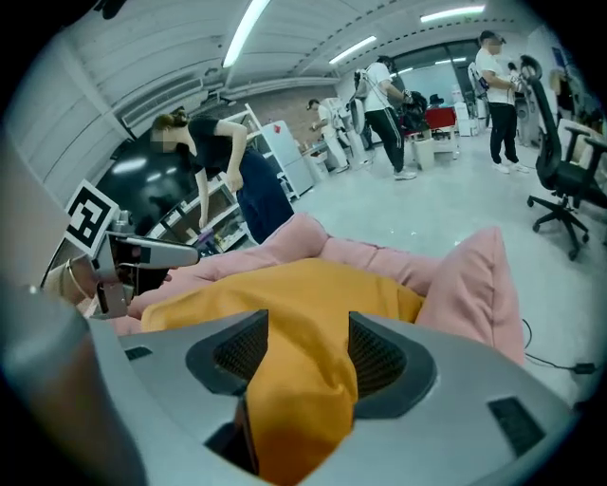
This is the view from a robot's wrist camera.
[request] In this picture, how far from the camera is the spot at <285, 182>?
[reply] 2.43 m or so.
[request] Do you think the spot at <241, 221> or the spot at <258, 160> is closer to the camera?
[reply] The spot at <258, 160> is the nearer one.
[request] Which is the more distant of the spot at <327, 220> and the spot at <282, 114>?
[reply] It's the spot at <282, 114>.
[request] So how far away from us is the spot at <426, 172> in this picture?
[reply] It's roughly 1.43 m from the lens.
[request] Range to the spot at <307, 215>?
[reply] That's 0.55 m.
